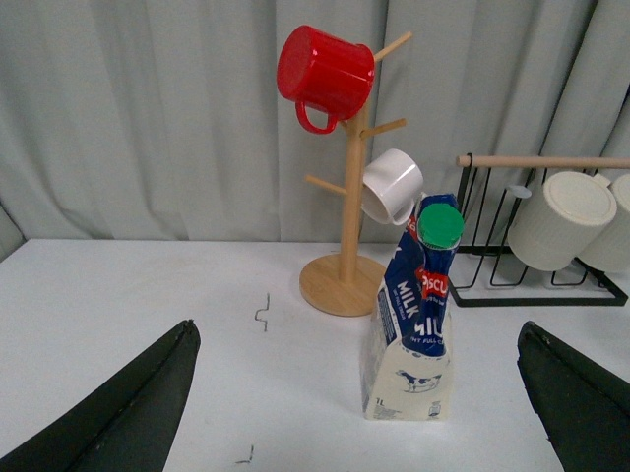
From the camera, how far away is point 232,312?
19.23 inches

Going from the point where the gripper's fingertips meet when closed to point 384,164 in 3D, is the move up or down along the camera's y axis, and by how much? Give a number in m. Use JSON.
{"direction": "up", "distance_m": 0.113}

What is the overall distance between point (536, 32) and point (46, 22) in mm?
548

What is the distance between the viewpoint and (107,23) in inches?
17.37

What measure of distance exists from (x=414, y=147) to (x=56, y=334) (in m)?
0.493

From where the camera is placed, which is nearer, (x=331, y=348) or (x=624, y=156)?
(x=331, y=348)

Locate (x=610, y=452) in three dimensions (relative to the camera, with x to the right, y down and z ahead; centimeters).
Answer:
(5.5, 3.9, 7.2)

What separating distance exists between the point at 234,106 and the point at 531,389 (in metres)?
0.472

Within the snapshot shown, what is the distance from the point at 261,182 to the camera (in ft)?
1.805

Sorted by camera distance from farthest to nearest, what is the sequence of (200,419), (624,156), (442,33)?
1. (624,156)
2. (442,33)
3. (200,419)

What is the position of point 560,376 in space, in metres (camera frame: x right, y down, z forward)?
(0.053, 0.029, 0.084)

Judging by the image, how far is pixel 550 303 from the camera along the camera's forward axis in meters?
0.507

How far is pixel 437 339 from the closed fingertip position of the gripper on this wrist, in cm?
20.3

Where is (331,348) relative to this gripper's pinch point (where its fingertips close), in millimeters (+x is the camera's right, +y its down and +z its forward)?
(9, 98, 337)

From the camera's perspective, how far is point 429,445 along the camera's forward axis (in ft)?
1.126

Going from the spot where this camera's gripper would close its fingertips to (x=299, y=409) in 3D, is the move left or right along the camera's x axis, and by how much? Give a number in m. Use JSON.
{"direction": "left", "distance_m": 0.023}

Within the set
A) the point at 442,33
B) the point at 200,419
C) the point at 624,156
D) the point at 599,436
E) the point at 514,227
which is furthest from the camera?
the point at 624,156

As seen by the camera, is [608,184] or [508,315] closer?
[608,184]

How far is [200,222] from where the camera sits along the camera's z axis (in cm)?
59.5

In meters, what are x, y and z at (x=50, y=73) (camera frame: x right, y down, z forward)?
(-0.319, -0.204, 0.471)

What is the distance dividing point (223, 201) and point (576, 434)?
530mm

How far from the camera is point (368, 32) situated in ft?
1.469

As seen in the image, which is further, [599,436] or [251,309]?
[251,309]

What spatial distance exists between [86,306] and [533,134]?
621mm

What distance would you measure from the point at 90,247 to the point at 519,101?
643mm

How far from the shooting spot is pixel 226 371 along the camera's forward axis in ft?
1.348

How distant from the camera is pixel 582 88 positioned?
1.555 ft
